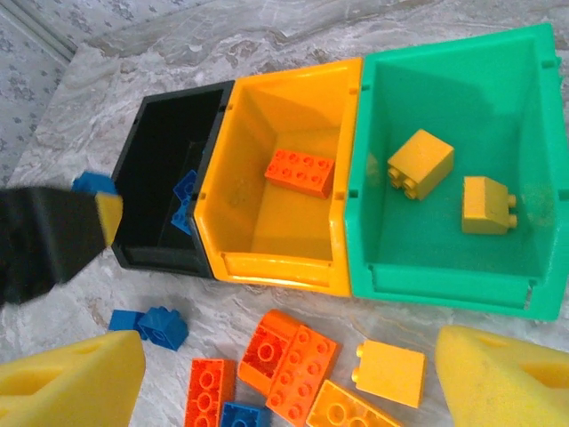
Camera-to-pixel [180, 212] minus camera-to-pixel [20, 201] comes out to 15.0 cm.
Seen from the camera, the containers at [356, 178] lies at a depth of 22.9 cm.
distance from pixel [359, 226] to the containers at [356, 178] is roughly 3.3 cm
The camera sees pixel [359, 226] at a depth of 22.0 cm.
